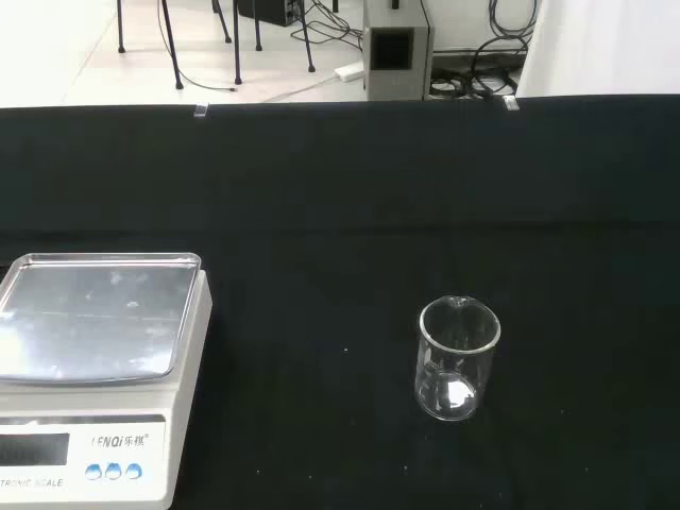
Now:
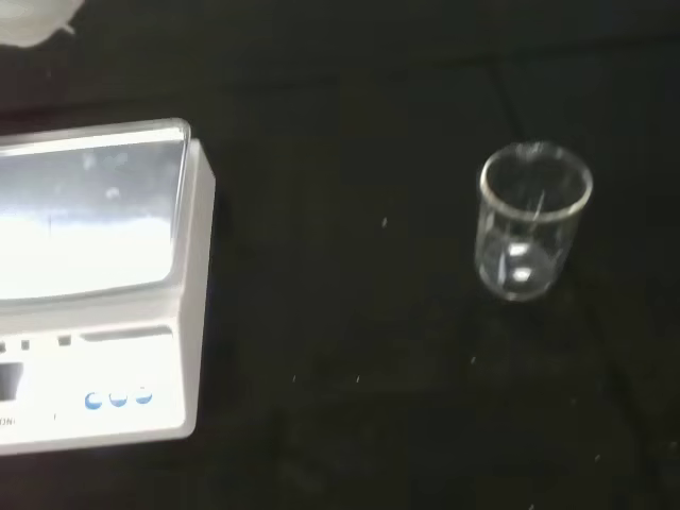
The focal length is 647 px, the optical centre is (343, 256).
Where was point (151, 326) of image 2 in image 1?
[150, 414]
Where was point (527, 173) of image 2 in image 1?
[458, 320]
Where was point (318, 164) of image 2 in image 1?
[297, 297]
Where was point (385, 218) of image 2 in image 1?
[344, 349]
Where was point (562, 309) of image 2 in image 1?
[481, 432]
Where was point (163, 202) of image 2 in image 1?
[172, 315]
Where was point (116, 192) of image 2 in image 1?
[135, 304]
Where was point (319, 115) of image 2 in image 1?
[302, 258]
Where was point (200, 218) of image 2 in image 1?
[198, 331]
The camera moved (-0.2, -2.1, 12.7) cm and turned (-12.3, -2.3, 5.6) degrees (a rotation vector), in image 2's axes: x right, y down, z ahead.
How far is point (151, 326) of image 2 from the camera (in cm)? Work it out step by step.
In image 1: (150, 414)
Lens distortion: small
Without the rotation = (150, 414) rotated by (12.3, 2.3, -5.6) degrees = (192, 287)
Disparity in x = 192 - 151 = 41 px
Pixels from centre = 192 - 343 = -151 px
Depth = (focal length · move right - pixels from centre · move ahead) / disparity = (647 · (-0.2) - (-151) · 12.7) / 41 = (-129.4 - (-1917.7)) / 41 = 1788.3 / 41 = 43.6 cm
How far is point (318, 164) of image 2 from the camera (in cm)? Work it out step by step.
In image 1: (297, 297)
Lens distortion: small
Without the rotation = (297, 297) rotated by (12.3, 2.3, -5.6) degrees = (320, 161)
Disparity in y = 161 - 164 = -3 px, too small to triangulate
Estimated depth ≈ 57.4 cm
